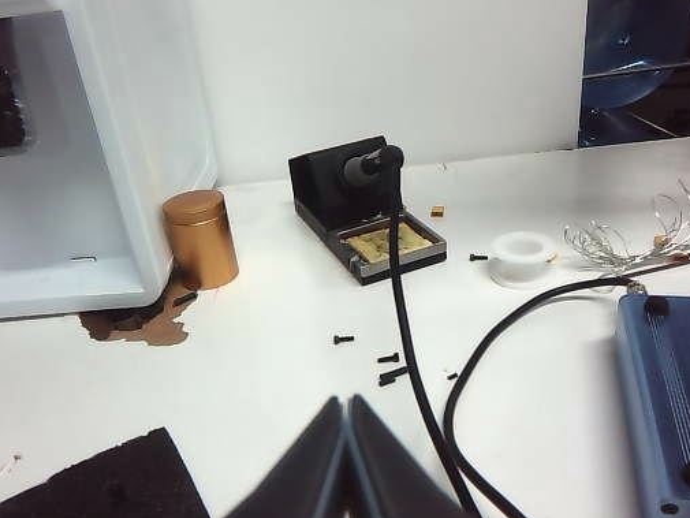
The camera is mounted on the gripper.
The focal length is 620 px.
1. Is pixel (x=492, y=331) set back farther from the camera than pixel (x=197, y=133)? (yes/no)
no
2. Between pixel (x=504, y=283) and pixel (x=422, y=212), which is nearer the lens?
pixel (x=504, y=283)
3. Which has the lower depth value, pixel (x=156, y=32) or pixel (x=489, y=183)?
pixel (x=156, y=32)
